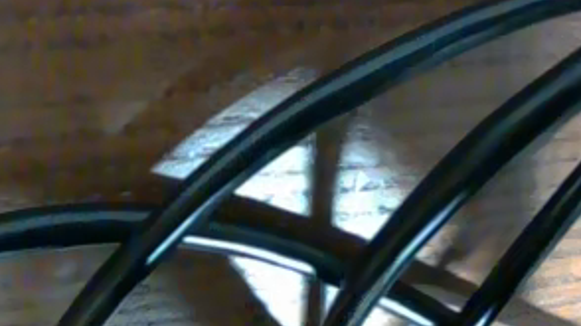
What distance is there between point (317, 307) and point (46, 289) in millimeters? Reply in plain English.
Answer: Roughly 33 mm in a straight line.
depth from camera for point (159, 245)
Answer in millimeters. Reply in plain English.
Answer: 76 mm.
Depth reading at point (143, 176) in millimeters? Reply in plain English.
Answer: Its depth is about 74 mm.
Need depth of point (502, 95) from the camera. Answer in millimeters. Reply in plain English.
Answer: Around 76 mm.
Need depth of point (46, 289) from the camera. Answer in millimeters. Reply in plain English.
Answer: Looks like 80 mm.
